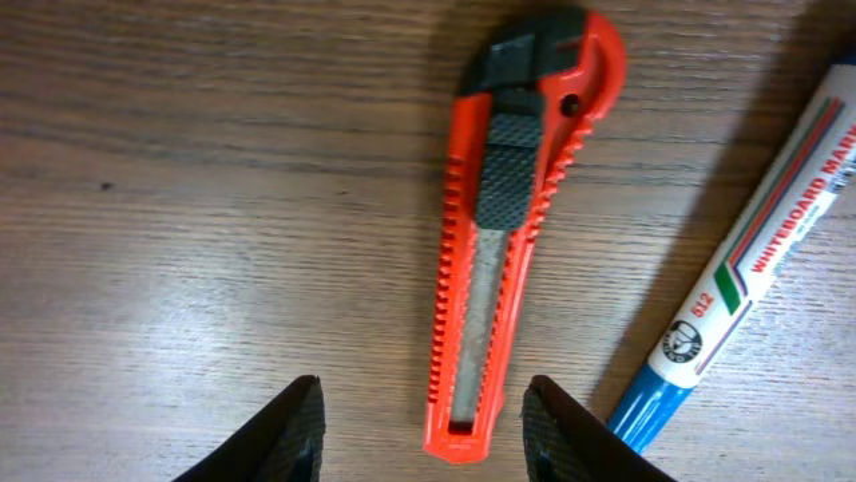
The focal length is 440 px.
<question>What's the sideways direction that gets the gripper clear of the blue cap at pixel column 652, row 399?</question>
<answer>Left.</answer>
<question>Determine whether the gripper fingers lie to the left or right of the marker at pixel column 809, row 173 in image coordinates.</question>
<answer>Left.</answer>
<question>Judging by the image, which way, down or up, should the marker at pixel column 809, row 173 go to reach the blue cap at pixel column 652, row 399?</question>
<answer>Down.</answer>
